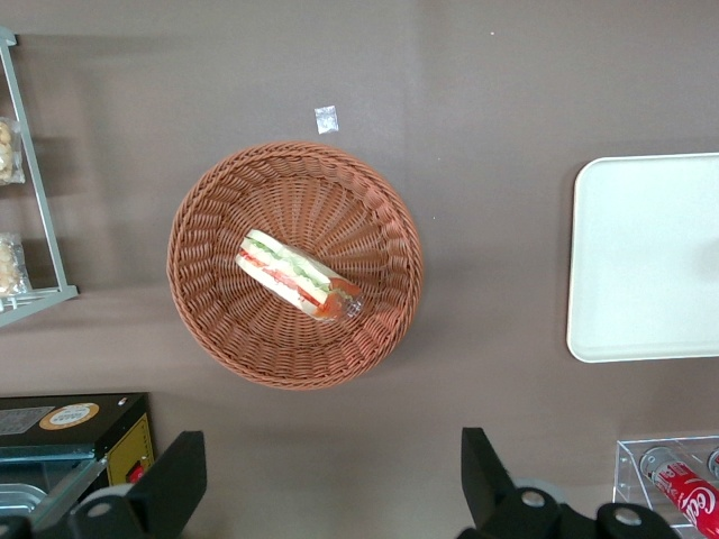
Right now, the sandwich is 300 mm from the gripper tips.
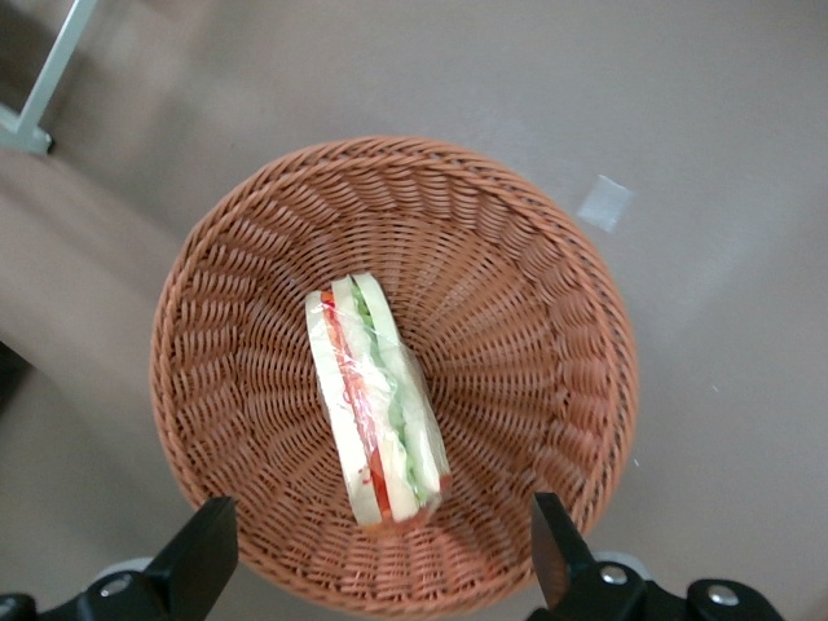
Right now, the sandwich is 90 mm from the gripper tips.
